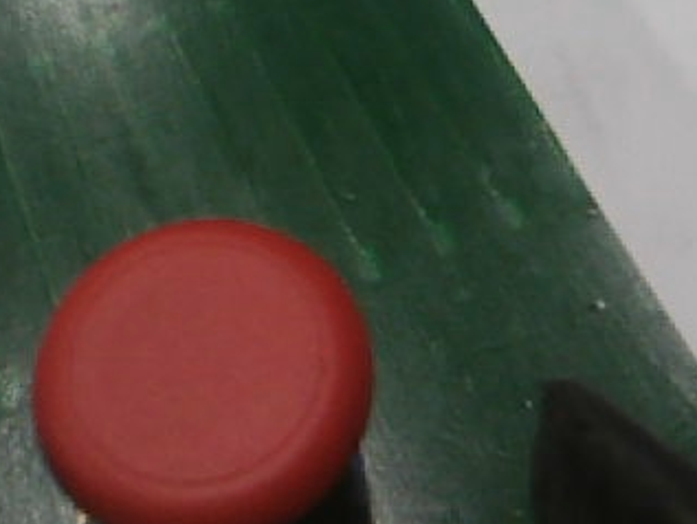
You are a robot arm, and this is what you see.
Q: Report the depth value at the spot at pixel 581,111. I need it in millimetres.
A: 309 millimetres
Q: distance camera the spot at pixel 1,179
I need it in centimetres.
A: 22 centimetres
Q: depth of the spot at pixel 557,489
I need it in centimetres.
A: 11 centimetres
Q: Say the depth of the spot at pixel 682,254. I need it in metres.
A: 0.29 metres
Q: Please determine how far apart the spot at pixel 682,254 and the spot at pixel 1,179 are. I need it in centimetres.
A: 17 centimetres
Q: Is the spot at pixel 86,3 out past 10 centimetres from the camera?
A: Yes
